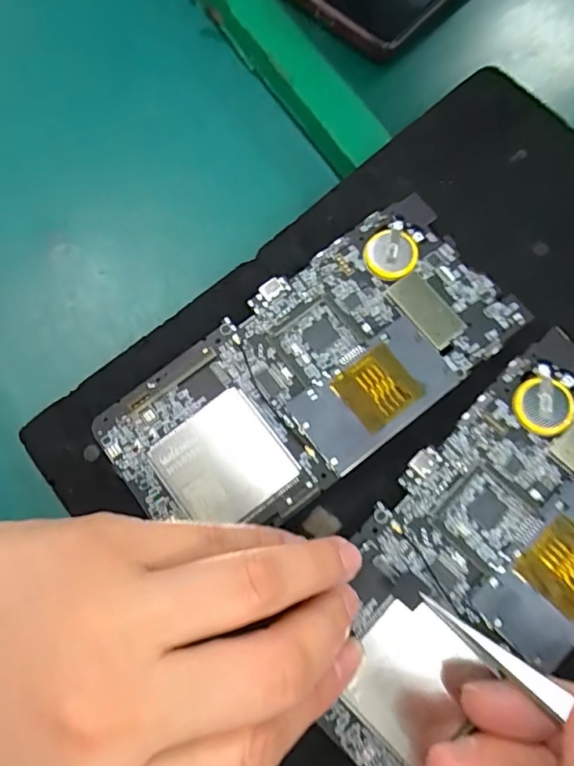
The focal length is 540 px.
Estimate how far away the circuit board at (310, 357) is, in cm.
19.8
